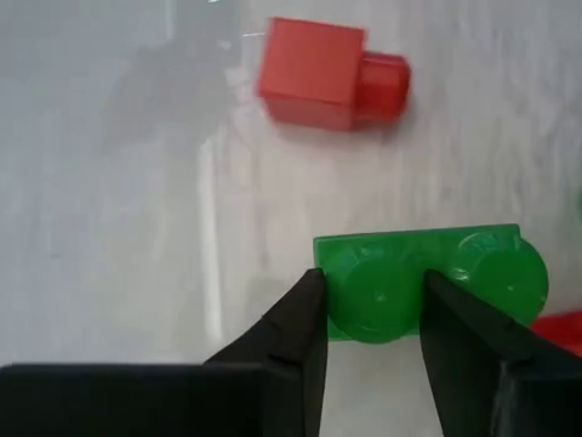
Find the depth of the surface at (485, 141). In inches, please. About 6.7in
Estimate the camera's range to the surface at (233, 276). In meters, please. About 0.179m
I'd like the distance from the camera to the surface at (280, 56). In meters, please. About 0.153m
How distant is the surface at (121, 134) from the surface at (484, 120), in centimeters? About 16.9cm
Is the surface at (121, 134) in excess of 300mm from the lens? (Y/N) N
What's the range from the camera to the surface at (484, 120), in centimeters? About 17.1cm
